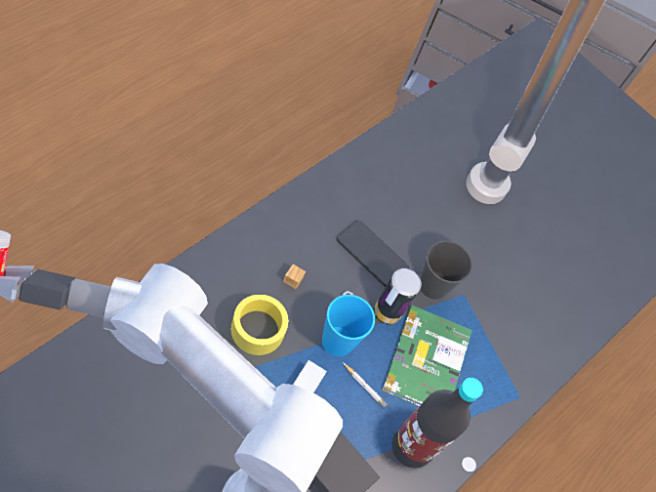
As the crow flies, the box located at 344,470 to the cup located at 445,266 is 0.5 m.
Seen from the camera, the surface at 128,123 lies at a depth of 2.7 m.
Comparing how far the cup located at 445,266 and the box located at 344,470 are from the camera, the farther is the cup.
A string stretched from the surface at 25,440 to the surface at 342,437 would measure 0.5 m.
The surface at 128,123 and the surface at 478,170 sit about 1.3 m from each other.
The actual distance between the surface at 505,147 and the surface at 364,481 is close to 0.7 m.
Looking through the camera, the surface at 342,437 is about 1.5 m away.
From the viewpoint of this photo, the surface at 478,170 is 1.8 m away.
